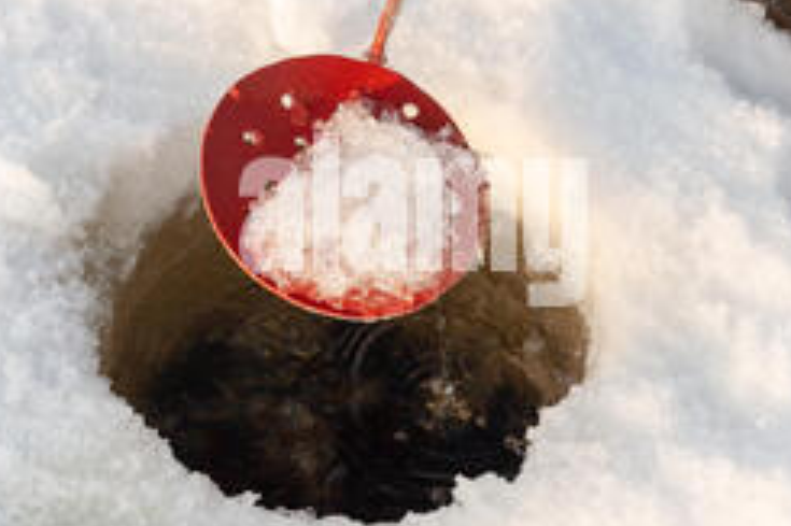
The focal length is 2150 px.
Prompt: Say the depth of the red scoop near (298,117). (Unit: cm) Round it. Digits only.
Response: 101

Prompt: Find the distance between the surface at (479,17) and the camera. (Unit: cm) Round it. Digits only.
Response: 110

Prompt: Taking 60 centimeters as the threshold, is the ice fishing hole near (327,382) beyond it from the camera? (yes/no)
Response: Yes.

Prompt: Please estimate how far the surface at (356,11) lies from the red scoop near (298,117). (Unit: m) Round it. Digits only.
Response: 0.10

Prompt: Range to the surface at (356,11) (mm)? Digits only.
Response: 1088

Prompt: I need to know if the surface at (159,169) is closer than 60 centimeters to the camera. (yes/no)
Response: No.

